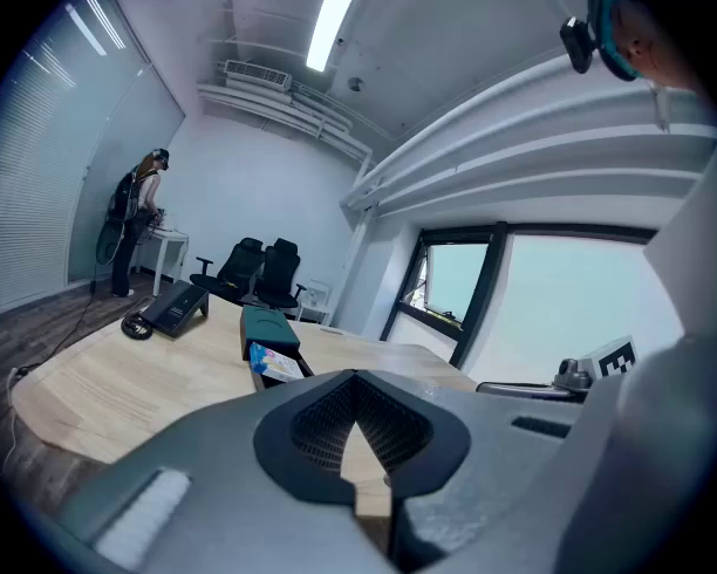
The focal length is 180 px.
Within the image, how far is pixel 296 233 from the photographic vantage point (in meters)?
2.475

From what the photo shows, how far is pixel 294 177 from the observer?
2296 mm

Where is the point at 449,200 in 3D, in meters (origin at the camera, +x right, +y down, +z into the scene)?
(0.779, -0.737, 1.331)

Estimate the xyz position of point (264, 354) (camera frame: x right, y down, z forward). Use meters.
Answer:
(-0.216, 0.156, 0.365)

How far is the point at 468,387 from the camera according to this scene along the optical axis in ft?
2.224

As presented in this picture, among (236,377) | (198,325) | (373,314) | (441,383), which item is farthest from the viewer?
(373,314)

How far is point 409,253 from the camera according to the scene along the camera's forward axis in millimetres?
1929

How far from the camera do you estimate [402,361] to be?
2.616 feet

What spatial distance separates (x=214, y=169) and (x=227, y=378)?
2973 mm

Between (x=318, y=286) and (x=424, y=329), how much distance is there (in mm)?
1710

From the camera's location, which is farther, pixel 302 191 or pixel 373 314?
pixel 302 191

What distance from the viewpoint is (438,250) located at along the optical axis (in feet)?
6.115

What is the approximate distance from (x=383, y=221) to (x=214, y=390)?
2433mm

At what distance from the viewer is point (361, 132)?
216.1cm

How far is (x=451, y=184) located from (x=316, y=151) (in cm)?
218.1

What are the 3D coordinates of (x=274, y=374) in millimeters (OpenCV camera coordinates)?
(-178, 187, 334)

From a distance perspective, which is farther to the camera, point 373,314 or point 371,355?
point 373,314

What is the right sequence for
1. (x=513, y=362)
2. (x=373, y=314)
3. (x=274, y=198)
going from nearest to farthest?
(x=513, y=362) → (x=373, y=314) → (x=274, y=198)

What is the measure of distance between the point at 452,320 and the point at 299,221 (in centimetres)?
238.8

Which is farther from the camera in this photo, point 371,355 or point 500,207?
point 500,207

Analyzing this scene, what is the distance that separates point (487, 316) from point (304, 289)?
2.075m

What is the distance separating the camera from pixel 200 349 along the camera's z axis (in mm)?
351

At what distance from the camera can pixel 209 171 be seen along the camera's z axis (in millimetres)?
1781
